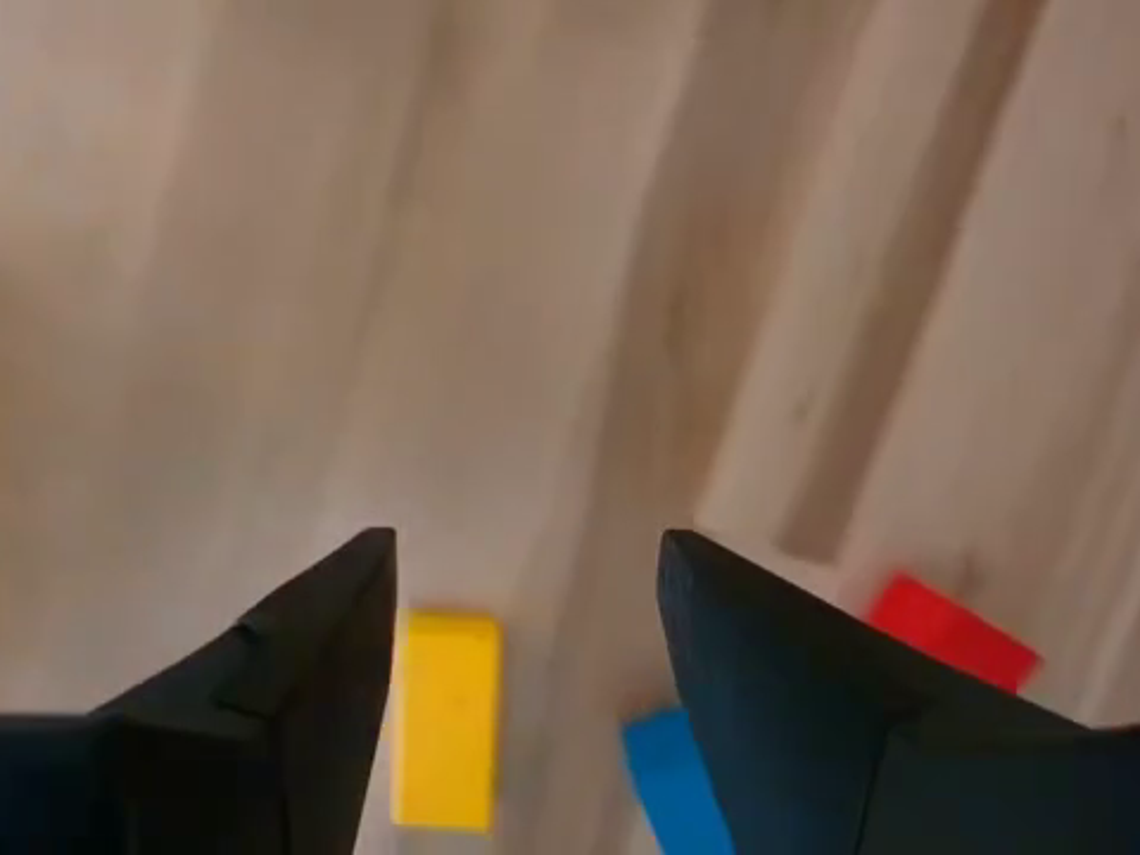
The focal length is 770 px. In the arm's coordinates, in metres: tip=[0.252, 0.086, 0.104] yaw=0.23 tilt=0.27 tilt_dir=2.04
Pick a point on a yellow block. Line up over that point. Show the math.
Yellow block: pixel (452, 642)
Where the gripper would land: (534, 465)
Gap right in the image ≈ -0.023 m
Gap up in the image ≈ -0.050 m
Image right, in the arm's axes = (cos(yaw), sin(yaw)) = (cos(0.23), sin(0.23)) = (0.974, 0.228)
Image up, in the arm's axes = (-sin(yaw), cos(yaw)) = (-0.228, 0.974)
Move = gap right × image right + gap up × image up = -0.023 × (0.974, 0.228) + (-0.050) × (-0.228, 0.974) = (-0.011, -0.054) m
Goal = tip + move = (0.252, 0.086) + (-0.011, -0.054) = (0.241, 0.032) m
Distance to move = √((-0.011)² + (-0.054)²) = 0.055 m
Lined up before moving (within 0.02 m)? 0.055 ≥ 0.02, so no
